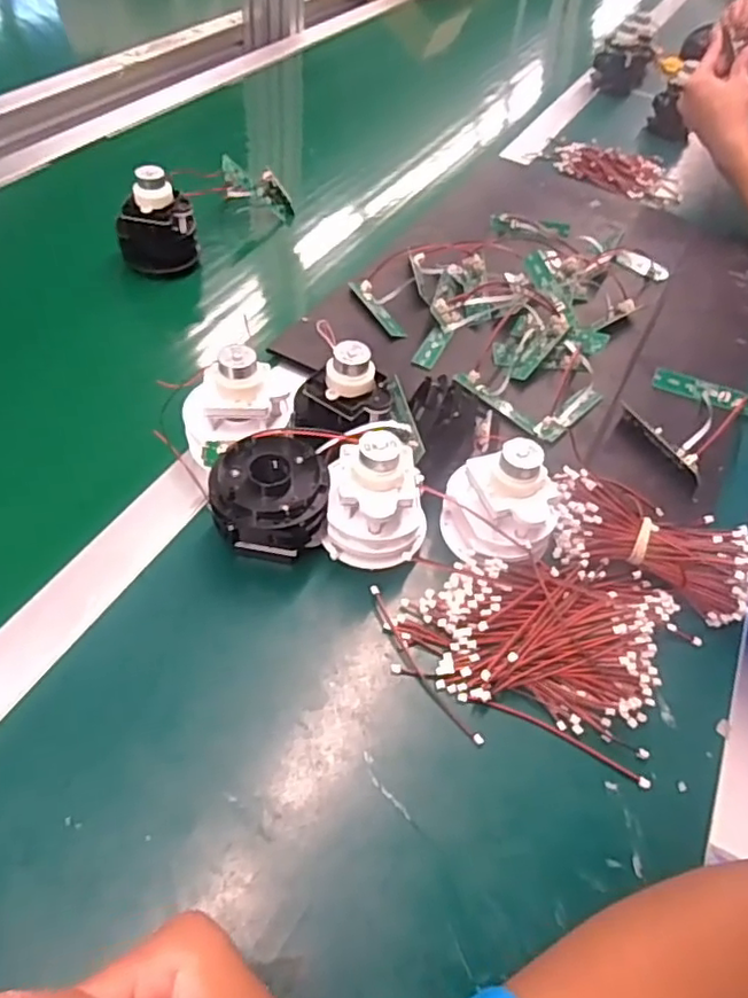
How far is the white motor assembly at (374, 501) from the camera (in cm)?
40.6
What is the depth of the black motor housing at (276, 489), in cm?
41.3
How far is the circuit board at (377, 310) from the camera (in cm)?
59.1
